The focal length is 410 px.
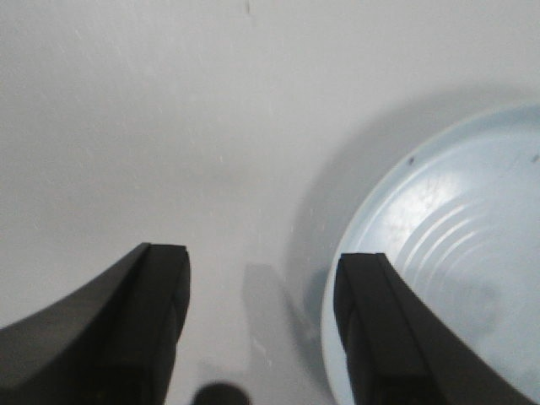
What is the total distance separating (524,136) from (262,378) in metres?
0.167

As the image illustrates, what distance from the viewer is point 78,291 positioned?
0.287ft

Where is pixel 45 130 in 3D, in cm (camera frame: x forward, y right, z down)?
(17.3, -9.3, -2.2)

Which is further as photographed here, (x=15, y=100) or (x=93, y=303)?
(x=15, y=100)

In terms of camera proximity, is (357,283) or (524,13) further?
(524,13)

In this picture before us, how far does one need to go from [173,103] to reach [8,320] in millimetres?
123

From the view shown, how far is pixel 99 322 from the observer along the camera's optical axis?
0.079m

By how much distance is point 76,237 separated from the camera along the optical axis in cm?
18.3

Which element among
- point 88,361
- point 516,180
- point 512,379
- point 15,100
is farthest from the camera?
point 512,379

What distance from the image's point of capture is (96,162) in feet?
0.581

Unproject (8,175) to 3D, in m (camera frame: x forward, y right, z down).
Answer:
(0.175, -0.110, -0.004)

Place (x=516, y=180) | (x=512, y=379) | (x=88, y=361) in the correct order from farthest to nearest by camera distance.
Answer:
1. (x=512, y=379)
2. (x=516, y=180)
3. (x=88, y=361)

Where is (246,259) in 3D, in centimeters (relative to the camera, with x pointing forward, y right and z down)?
(19.1, -1.1, 3.5)

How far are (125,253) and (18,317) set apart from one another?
0.056m

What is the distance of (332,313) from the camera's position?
0.186m

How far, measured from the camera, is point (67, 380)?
2.68 inches

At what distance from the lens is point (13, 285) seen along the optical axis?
18.5 cm

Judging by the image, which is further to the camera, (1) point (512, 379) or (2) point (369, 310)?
(1) point (512, 379)

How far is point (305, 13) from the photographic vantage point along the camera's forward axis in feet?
0.559

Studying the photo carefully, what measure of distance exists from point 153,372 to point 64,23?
143 millimetres

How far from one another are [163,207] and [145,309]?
3.84 inches

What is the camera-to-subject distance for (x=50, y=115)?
172mm

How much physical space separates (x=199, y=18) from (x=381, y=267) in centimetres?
12.1
